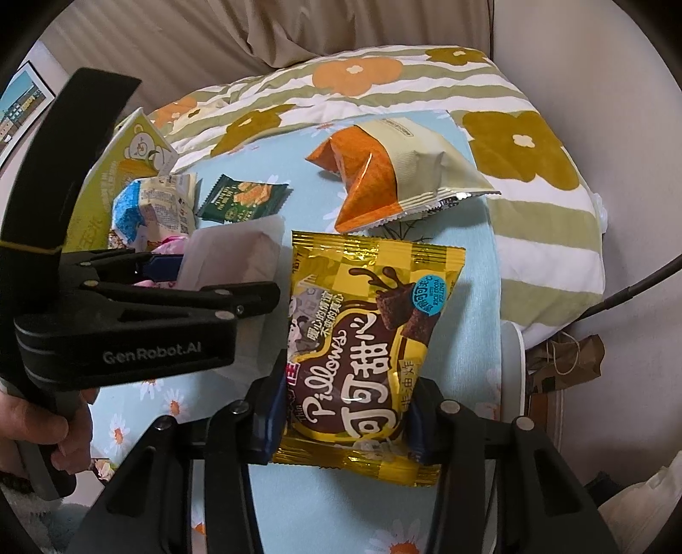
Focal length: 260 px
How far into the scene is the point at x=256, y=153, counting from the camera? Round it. 24 centimeters.
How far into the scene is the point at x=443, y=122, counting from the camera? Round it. 19 centimeters.
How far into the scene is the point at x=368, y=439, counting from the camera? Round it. 8 centimeters.
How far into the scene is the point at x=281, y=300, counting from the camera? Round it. 16 centimeters.
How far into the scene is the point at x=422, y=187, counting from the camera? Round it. 13 centimeters.
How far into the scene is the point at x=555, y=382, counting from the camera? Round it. 43 centimeters.
